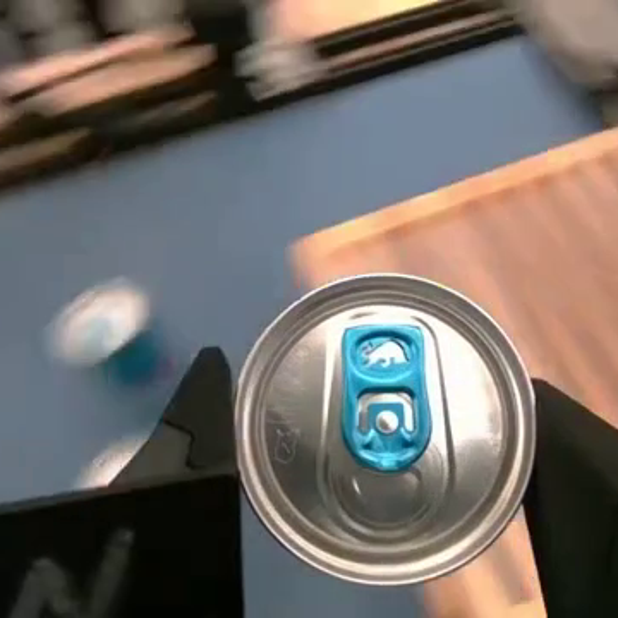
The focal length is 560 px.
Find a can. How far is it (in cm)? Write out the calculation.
Location: (383, 412)
Opposite edges: (385, 275), (385, 584)
Size in pixels = 584 - 275 = 309 px
Physical size ≈ 5.1 cm
Depth = focal length × physical size / size in pixels = 560 × 5.1 / 309 = 9.2 cm
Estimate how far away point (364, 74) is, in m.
0.64
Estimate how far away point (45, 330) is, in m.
0.49
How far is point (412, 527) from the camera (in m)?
0.09
